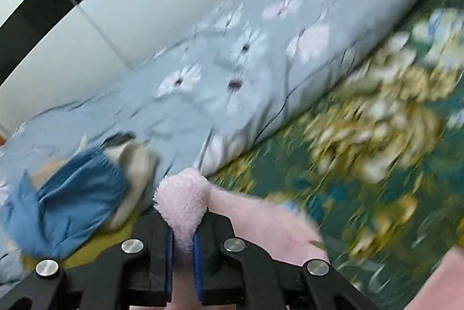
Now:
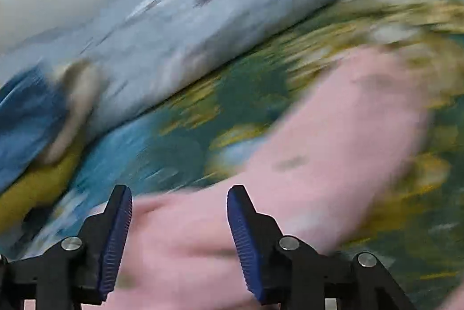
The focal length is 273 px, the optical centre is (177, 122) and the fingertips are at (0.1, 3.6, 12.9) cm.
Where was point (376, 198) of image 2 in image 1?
[367, 232]
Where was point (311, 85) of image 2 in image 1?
[324, 159]
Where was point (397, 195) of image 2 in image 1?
[382, 228]
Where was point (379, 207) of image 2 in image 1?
[369, 237]
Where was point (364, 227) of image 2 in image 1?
[362, 250]
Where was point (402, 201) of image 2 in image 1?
[386, 231]
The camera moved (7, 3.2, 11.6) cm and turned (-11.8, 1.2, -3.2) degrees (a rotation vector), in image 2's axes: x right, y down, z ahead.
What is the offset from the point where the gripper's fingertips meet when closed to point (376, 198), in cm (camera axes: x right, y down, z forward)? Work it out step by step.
In image 1: (367, 232)
Lens distortion: too large to triangulate
Depth ≈ 15.9 cm
Right of the camera ≈ 15.0 cm
Down from the camera ≈ 5.7 cm
From the fingertips = (right, down, depth) − fingertips = (15.0, 5.7, 15.9) − (0.1, 3.6, 12.9) = (14.9, 2.1, 3.0) cm
Is that point where the fingertips would close? no
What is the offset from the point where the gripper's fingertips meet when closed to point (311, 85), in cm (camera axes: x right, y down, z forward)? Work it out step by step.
In image 1: (324, 159)
Lens distortion: too large to triangulate
Depth ≈ 27.9 cm
Right of the camera ≈ 15.0 cm
Down from the camera ≈ -4.2 cm
From the fingertips = (right, down, depth) − fingertips = (15.0, -4.2, 27.9) − (0.1, 3.6, 12.9) = (14.9, -7.8, 15.0) cm
Is that point where the fingertips would close? no
